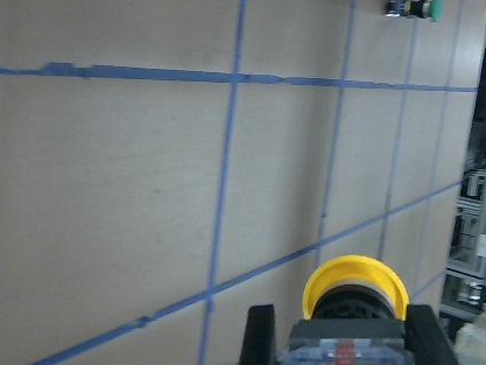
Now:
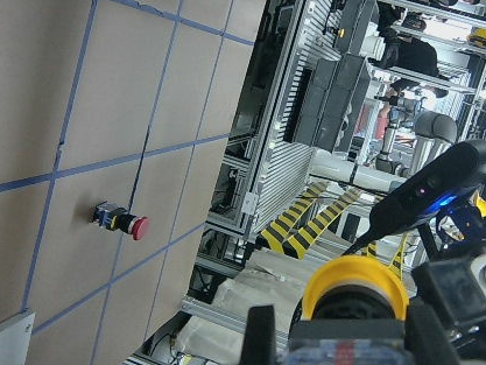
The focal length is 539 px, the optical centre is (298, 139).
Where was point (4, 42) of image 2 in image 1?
[280, 143]
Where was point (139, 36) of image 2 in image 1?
[376, 111]
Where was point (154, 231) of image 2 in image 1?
hidden
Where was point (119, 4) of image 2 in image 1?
[359, 88]
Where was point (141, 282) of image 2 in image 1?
hidden
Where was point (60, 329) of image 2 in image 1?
out of view
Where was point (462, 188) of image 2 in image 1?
out of view
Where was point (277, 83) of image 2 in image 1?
out of view
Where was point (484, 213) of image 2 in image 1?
out of view
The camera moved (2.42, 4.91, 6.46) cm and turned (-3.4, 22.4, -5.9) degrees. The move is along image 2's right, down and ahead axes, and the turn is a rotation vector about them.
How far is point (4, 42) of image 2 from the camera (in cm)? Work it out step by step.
In image 1: (280, 143)
Lens distortion: small
Without the rotation = (280, 143) rotated by (3.4, -22.4, 5.9) degrees = (56, 96)
Disparity in y = 96 - 42 = 54 px
Pixels from centre = 96 - 139 = -43 px
Depth = (focal length * move down - pixels from centre * move ahead) / disparity = (539 * 4.91 - (-43) * 6.46) / 54 = (2646.49 - (-277.78)) / 54 = 2924.27 / 54 = 54.2 cm
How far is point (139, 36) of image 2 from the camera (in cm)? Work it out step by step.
In image 1: (376, 111)
Lens distortion: small
Without the rotation = (376, 111) rotated by (3.4, -22.4, 5.9) degrees = (166, 75)
Disparity in y = 75 - 36 = 39 px
Pixels from centre = 75 - 139 = -64 px
Depth = (focal length * move down - pixels from centre * move ahead) / disparity = (539 * 4.91 - (-64) * 6.46) / 39 = (2646.49 - (-413.44)) / 39 = 3059.93 / 39 = 78.5 cm
